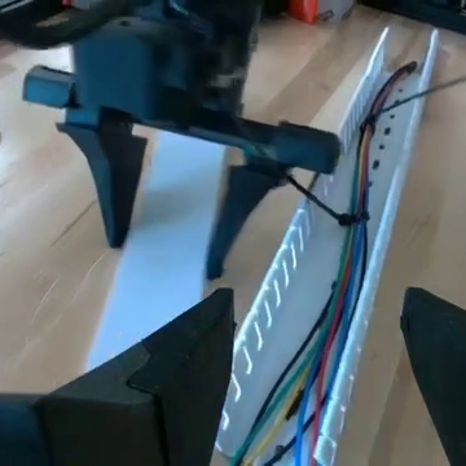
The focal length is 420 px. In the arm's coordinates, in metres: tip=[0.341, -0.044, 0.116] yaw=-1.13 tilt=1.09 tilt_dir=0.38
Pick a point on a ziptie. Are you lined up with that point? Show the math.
Ziptie: pixel (347, 219)
Where the gripper would land if lowered straight down: (267, 448)
Error right in the picture ≈ 0.054 m
Error up in the picture ≈ 0.154 m
Picture right, in the arm's axes = (cos(yaw), sin(yaw)) = (cos(-1.13), sin(-1.13)) = (0.427, -0.904)
Picture up, in the arm's axes = (-sin(yaw), cos(yaw)) = (0.904, 0.427)
Move = error right · picture right + error up · picture up = 0.054 · (0.427, -0.904) + 0.154 · (0.904, 0.427) = (0.162, 0.017) m
Target = tip + move = (0.341, -0.044) + (0.162, 0.017) = (0.503, -0.027) m
Distance to move = √(0.162² + 0.017²) = 0.163 m
Lined up (within 0.02 m)? 0.163 ≥ 0.02, so no
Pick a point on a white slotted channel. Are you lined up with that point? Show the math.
White slotted channel: pixel (307, 246)
Where the gripper would land if lowered straight down: (267, 448)
Error right in the picture ≈ 0.024 m
Error up in the picture ≈ 0.128 m
Picture right, in the arm's axes = (cos(yaw), sin(yaw)) = (cos(-1.13), sin(-1.13)) = (0.427, -0.904)
Picture up, in the arm's axes = (-sin(yaw), cos(yaw)) = (0.904, 0.427)
Move = error right · picture right + error up · picture up = 0.024 · (0.427, -0.904) + 0.128 · (0.904, 0.427) = (0.126, 0.033) m
Target = tip + move = (0.341, -0.044) + (0.126, 0.033) = (0.467, -0.011) m
Distance to move = √(0.126² + 0.033²) = 0.130 m
Lined up (within 0.02 m)? 0.130 ≥ 0.02, so no
